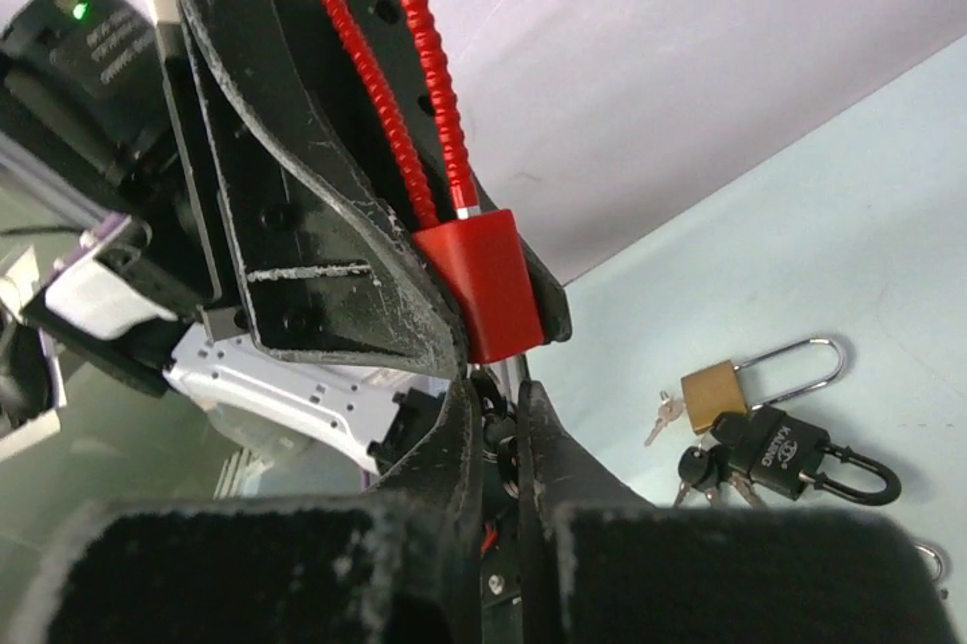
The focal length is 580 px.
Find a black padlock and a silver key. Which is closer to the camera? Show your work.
Black padlock: pixel (780, 446), depth ~ 39.9 cm
Silver key: pixel (670, 409), depth ~ 50.2 cm
Comparison: 39.9 < 50.2
Closer: black padlock
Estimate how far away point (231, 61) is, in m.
0.142
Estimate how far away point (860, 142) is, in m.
0.561
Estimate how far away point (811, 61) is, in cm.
62.9
